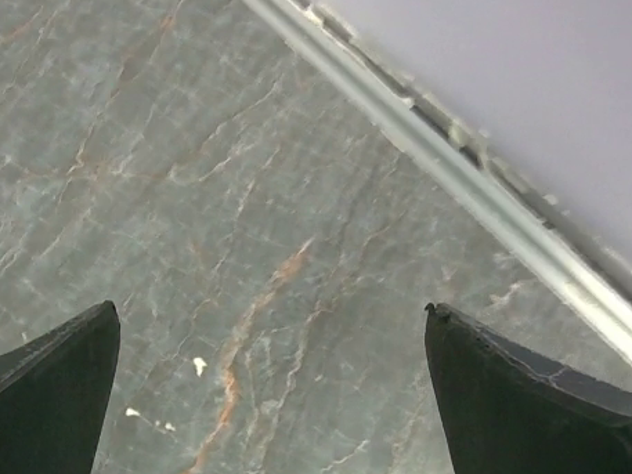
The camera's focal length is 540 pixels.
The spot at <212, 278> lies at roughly 32.6 centimetres from the camera.
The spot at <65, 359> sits 10.8 centimetres from the camera.
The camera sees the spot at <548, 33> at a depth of 27.3 centimetres.
